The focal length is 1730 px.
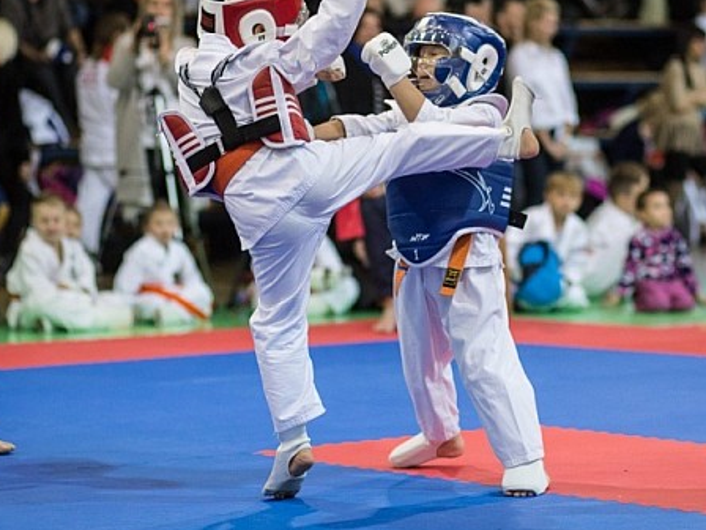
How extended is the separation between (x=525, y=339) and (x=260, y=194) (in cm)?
444

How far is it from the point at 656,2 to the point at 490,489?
44.7 ft

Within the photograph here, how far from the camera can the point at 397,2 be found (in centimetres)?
1516

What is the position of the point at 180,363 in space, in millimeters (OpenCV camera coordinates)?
(-824, 470, 8328)

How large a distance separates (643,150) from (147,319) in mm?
5913

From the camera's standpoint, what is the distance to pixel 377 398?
7020 mm

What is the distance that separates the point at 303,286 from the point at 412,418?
5.44 feet

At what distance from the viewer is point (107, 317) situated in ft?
32.8

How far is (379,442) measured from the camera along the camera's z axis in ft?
19.5

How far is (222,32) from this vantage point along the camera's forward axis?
16.2 feet

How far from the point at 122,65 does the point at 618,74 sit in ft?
22.9

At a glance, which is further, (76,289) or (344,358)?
(76,289)

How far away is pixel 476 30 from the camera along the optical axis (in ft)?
17.0

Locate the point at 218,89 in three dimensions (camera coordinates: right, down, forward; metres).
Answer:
(-0.38, -0.49, 4.86)

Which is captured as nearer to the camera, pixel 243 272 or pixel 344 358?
pixel 344 358

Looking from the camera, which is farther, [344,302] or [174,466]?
[344,302]

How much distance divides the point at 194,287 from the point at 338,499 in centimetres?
555

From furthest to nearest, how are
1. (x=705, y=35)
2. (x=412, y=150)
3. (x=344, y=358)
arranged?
(x=705, y=35), (x=344, y=358), (x=412, y=150)

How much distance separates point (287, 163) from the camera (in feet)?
15.9

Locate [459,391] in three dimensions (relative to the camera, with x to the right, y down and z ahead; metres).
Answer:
(0.44, 0.53, 7.16)

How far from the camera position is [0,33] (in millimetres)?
11503

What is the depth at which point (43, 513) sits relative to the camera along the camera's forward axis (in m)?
4.81

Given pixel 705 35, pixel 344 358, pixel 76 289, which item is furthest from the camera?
pixel 705 35
